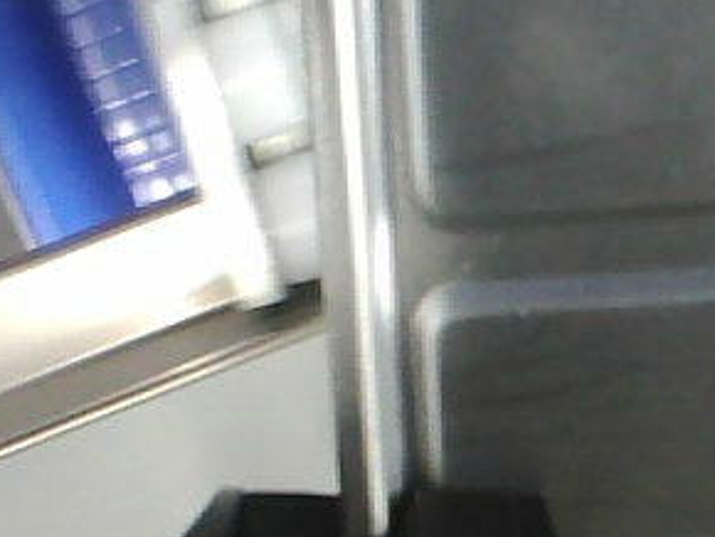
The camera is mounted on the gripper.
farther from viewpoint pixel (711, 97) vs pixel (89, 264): Pixel (89, 264).
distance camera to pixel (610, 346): 11cm.
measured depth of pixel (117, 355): 29cm.
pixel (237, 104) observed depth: 27cm.
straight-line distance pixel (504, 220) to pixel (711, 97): 2cm.
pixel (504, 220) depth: 11cm.
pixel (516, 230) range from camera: 11cm.
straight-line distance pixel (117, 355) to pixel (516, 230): 19cm.
